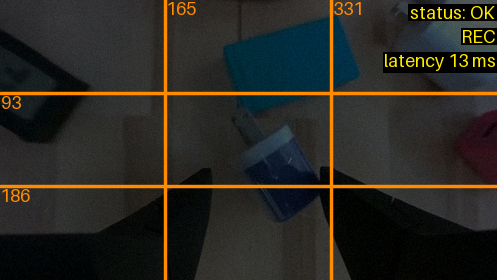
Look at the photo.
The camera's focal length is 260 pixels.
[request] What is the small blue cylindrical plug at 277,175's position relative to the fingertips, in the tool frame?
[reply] right: 0.003m, then up: 0.000m, then forward: 0.006m
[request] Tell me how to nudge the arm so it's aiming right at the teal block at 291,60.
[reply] right: 0.012m, then up: 0.047m
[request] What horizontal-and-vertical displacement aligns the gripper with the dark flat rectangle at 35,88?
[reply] left: 0.108m, then up: 0.037m
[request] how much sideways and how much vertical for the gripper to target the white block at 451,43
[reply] right: 0.094m, then up: 0.056m
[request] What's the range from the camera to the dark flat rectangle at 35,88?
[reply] 0.117m
